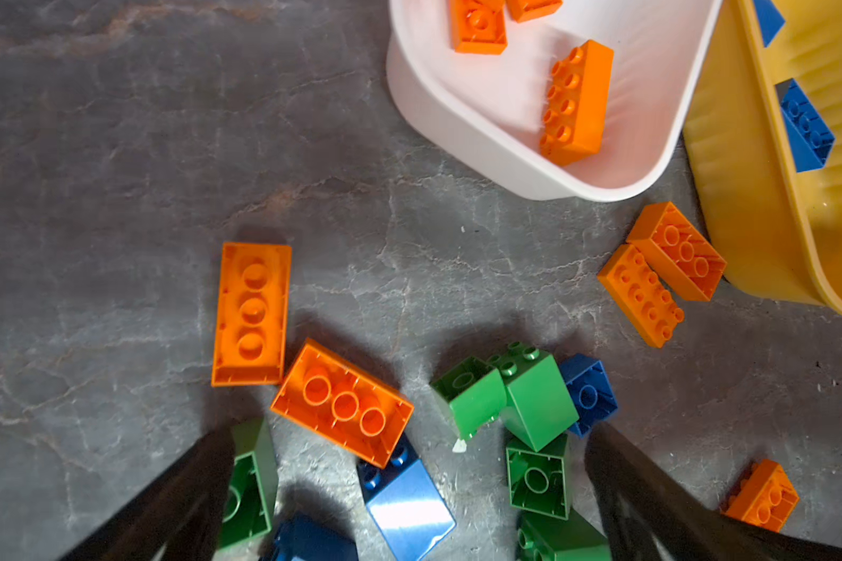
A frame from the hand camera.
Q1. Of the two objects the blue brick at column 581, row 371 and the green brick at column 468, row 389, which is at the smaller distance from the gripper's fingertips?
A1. The green brick.

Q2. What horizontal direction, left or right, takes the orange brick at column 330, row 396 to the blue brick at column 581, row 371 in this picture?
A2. Right.

